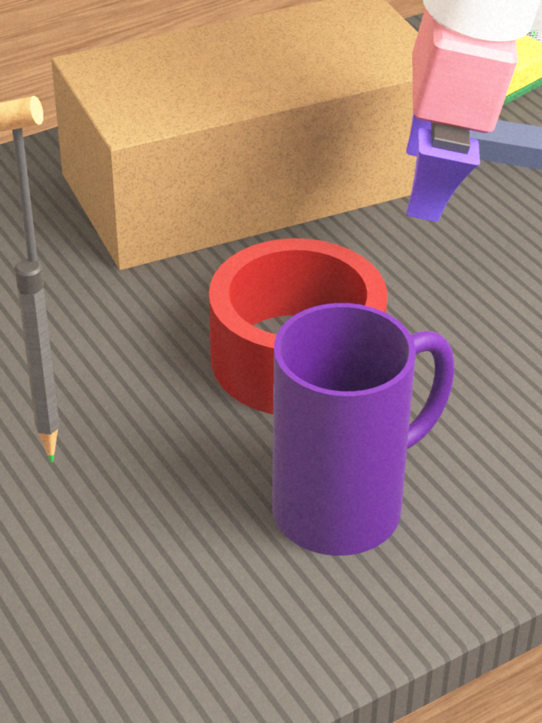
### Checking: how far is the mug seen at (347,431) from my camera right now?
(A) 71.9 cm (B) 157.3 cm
A

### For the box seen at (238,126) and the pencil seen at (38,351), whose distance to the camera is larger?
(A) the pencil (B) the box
B

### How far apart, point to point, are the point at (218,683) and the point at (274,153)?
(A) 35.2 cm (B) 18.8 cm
A

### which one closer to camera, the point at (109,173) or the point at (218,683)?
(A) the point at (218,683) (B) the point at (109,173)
A

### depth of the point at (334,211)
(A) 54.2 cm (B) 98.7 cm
B

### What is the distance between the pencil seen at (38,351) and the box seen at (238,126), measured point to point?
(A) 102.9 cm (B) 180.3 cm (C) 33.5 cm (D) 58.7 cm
C

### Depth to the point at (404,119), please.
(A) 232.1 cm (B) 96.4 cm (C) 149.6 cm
B

